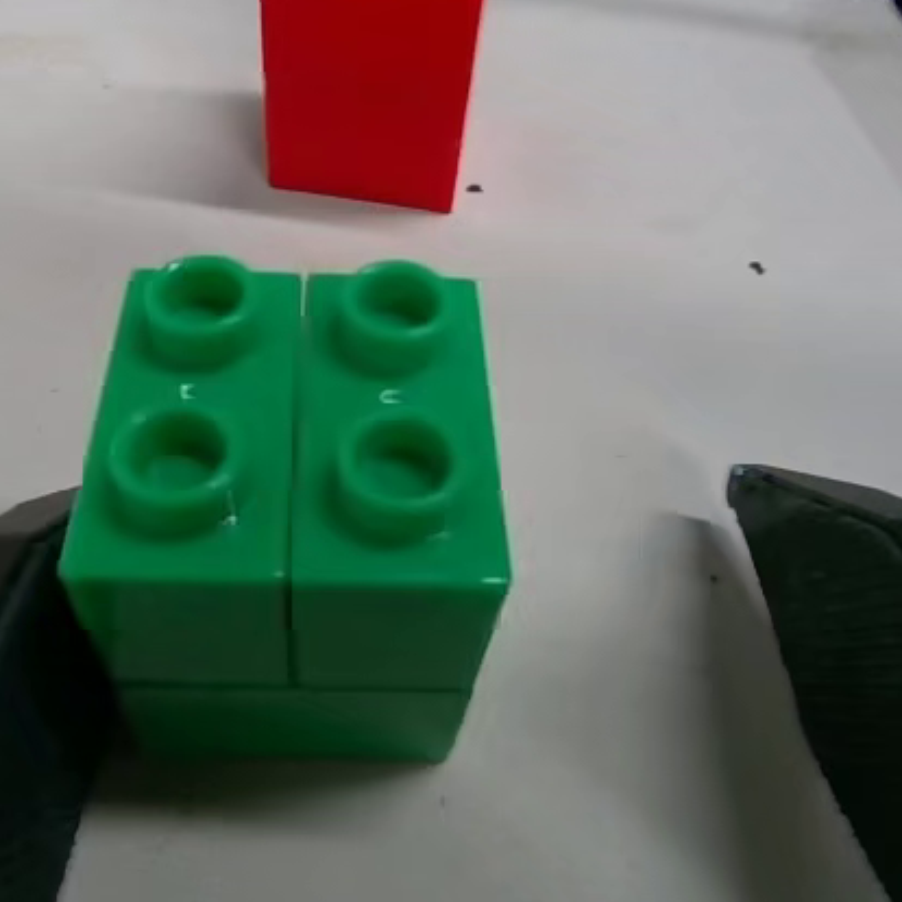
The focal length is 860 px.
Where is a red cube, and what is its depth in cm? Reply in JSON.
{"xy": [369, 14], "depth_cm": 11.7}
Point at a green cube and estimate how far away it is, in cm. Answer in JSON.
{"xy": [175, 554], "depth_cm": 6.5}
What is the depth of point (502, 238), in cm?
14.0
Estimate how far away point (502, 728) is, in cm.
9.1
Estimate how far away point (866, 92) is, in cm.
18.0
